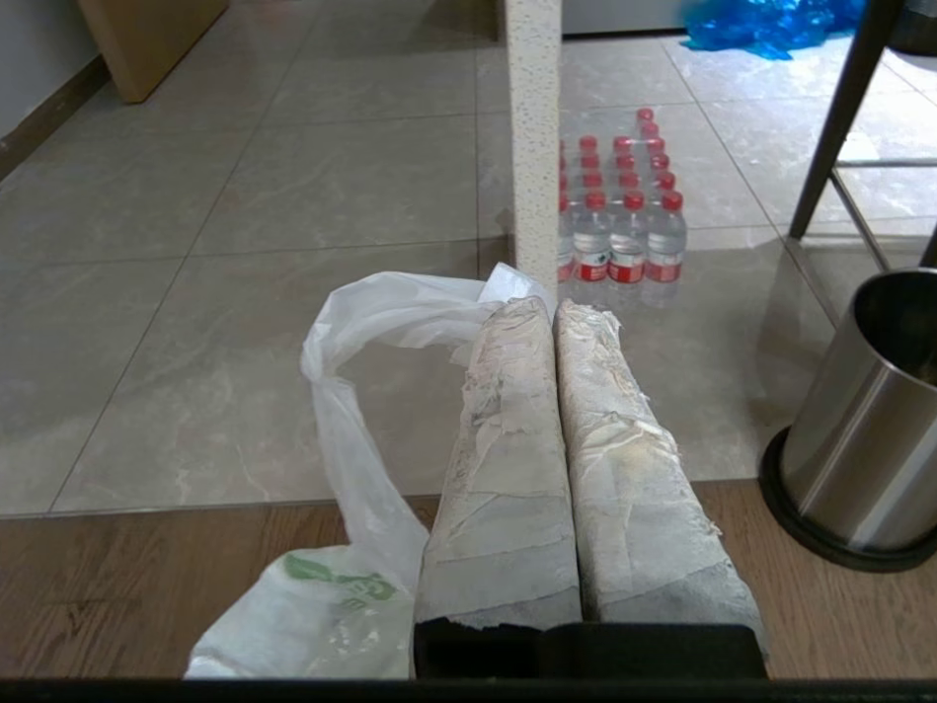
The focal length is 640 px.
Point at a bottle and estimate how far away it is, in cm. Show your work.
Position in the image: (669, 230)
Edge pixels: (663, 282), (670, 190)
Span in the image = sqrt((670 - 663)^2 + (282 - 190)^2) = 92 px
Actual span: about 15.2 cm
Distance from the camera = focal length * actual span / span in the image = 640 * 15.2 / 92 = 105.7 cm
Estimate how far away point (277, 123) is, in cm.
176.7
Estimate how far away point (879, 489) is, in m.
0.703
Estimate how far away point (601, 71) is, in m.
1.938
